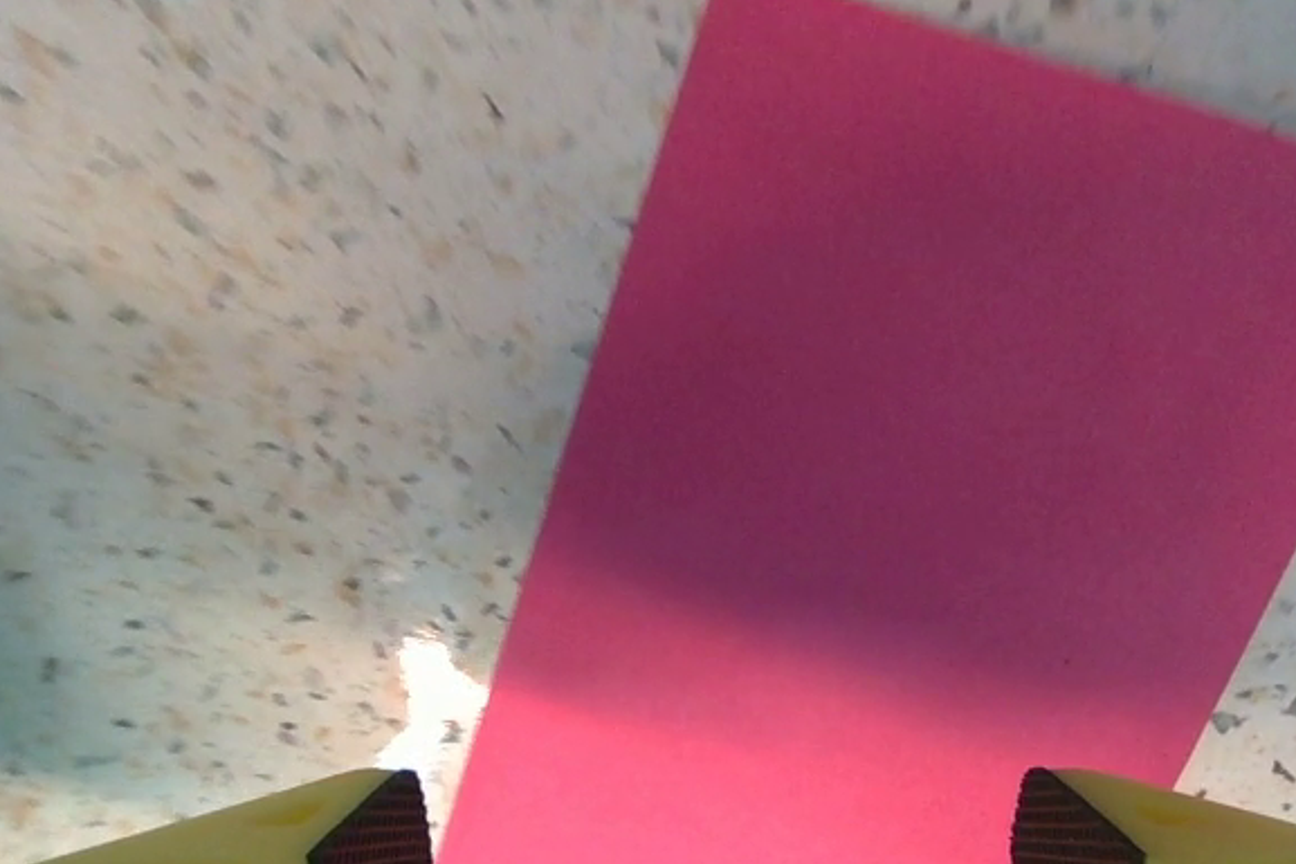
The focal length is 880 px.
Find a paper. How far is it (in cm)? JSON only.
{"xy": [998, 348], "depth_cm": 11.3}
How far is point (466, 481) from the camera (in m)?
0.119
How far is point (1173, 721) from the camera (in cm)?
12.3
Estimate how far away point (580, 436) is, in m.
0.117
